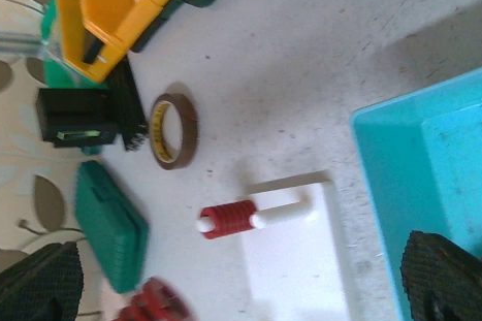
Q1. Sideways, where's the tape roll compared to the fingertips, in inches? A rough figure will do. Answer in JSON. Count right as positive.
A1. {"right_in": -3}

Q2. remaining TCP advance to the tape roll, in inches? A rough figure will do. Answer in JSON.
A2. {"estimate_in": 16}

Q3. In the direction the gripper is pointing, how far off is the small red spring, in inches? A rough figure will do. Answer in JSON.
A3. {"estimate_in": 9}

